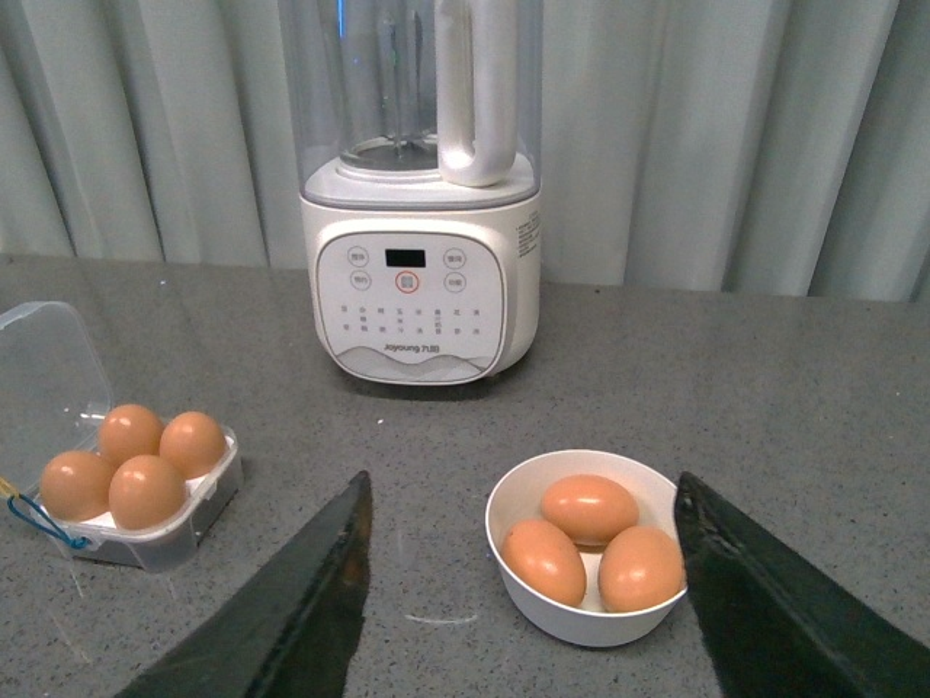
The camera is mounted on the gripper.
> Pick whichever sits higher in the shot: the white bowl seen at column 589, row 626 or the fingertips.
In the shot, the fingertips appear higher than the white bowl seen at column 589, row 626.
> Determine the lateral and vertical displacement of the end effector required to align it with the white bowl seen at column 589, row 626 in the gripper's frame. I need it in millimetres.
You'd move 52 millimetres right and 186 millimetres down.
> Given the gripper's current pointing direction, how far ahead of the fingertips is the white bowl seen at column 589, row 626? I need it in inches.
The white bowl seen at column 589, row 626: 4.1 inches.
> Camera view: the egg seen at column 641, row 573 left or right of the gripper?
Right, judging by the image.
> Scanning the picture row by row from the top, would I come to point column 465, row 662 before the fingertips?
No.
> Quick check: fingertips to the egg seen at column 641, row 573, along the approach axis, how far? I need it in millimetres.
126 millimetres.
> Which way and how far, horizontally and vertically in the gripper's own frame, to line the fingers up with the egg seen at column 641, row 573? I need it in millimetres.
The gripper should go 82 millimetres right and 176 millimetres down.
